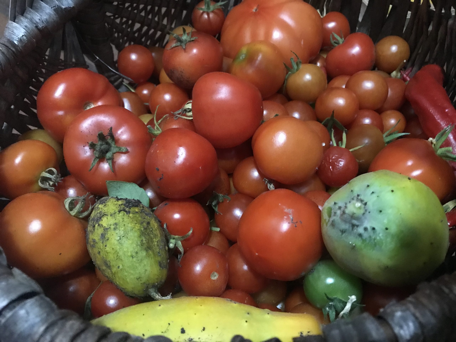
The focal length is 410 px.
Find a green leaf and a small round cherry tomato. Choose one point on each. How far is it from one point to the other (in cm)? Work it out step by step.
Green leaf: pixel (127, 191), depth ≈ 25.4 cm
Small round cherry tomato: pixel (203, 272), depth ≈ 23.7 cm
Difference across the image ≈ 6.6 cm
Depth difference = 25.4 - 23.7 = 1.7 cm
Distance = sqrt(difference across the image^2 + depth difference^2) = sqrt(6.6^2 + 1.7^2) = 6.8 cm
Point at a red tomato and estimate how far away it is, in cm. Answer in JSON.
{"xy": [281, 234], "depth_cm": 23.4}
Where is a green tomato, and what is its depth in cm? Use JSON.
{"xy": [330, 284], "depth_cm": 23.3}
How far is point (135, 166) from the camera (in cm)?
26.5
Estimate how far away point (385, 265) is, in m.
0.20
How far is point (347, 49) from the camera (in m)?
0.34
